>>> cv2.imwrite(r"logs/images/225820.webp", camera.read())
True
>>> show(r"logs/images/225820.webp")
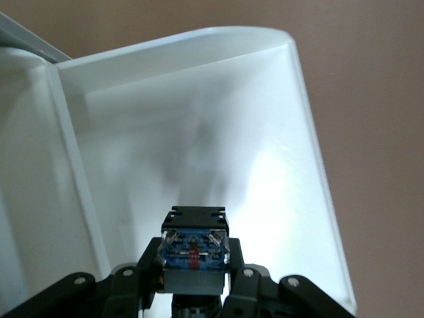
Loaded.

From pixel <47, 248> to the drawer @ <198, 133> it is 16.0 cm.
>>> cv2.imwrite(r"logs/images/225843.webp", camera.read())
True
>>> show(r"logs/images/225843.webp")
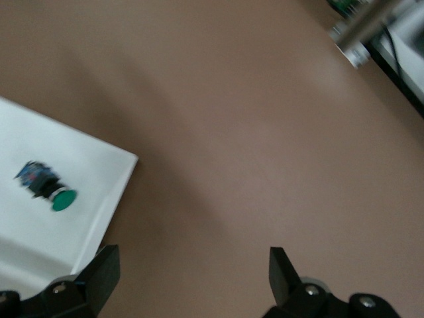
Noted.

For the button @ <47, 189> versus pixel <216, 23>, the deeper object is pixel <216, 23>.
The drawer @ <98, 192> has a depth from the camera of 41.3 cm.
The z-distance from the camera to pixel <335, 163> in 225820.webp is 31.1 cm.
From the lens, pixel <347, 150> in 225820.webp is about 31.1 cm away.
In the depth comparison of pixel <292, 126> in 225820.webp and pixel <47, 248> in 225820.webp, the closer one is pixel <47, 248> in 225820.webp.
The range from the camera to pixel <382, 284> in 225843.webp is 45.8 cm.
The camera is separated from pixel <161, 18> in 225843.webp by 48.8 cm.
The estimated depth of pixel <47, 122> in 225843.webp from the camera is 41.5 cm.
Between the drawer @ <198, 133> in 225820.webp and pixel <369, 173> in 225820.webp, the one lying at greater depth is pixel <369, 173> in 225820.webp.
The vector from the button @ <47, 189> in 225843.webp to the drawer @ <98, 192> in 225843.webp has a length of 7.3 cm.
